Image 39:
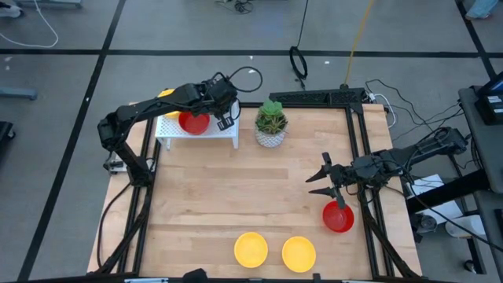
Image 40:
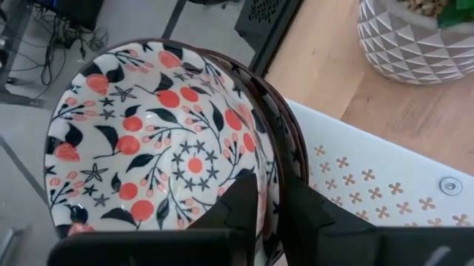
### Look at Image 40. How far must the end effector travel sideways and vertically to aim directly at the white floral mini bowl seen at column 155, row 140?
left 2.5 in / up 0.0 in

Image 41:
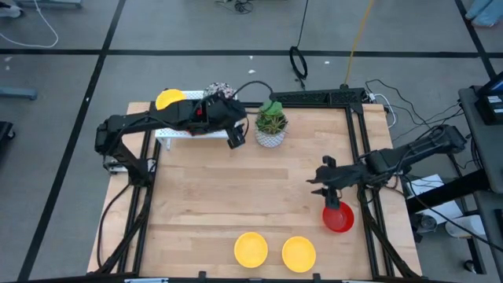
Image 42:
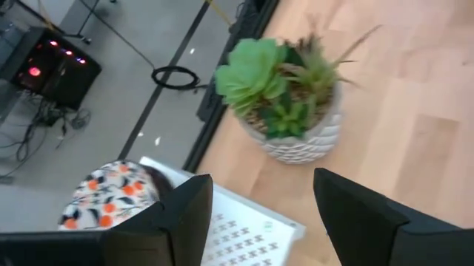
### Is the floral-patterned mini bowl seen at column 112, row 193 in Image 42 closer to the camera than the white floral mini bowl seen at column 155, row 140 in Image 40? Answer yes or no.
no

